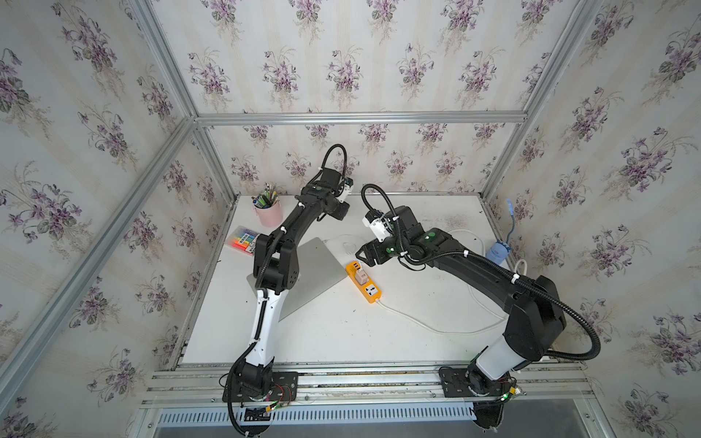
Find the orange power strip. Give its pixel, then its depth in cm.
(370, 291), 89.3 cm
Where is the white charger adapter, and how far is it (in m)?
(362, 276), 0.876 m
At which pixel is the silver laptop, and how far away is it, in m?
(315, 259), 1.008 m
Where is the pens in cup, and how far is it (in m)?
(269, 198), 1.050 m
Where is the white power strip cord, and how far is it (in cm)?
(386, 306), 88.8 cm
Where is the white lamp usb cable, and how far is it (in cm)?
(452, 230), 109.7 cm
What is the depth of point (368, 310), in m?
0.88
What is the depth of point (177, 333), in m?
0.87
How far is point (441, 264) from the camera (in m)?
0.57
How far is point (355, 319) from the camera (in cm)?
87.0
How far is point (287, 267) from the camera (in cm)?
59.9
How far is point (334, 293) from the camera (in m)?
0.92
